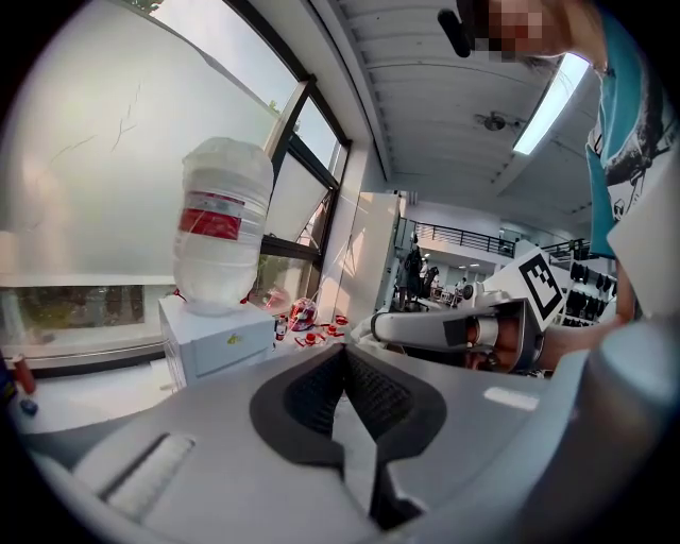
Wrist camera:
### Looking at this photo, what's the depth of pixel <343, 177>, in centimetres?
approx. 166.8 centimetres

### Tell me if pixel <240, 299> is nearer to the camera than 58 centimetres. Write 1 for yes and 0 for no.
1

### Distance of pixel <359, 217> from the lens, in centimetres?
approx. 159.5 centimetres

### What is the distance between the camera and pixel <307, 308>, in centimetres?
approx. 133.6 centimetres

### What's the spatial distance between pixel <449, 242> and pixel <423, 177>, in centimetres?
approx. 514.0 centimetres

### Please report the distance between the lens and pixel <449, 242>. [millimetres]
approx. 6296 millimetres

